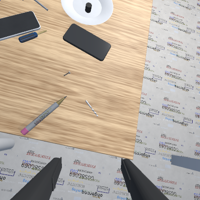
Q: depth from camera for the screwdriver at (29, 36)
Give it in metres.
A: roughly 0.413 m
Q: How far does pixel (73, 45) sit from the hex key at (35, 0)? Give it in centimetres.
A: roughly 19.7 cm
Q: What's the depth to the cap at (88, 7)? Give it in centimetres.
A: roughly 47.6 cm
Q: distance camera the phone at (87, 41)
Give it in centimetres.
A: roughly 46.1 cm
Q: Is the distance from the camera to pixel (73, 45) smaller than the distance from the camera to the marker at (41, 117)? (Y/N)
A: N
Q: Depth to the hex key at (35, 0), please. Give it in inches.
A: roughly 18.1 in
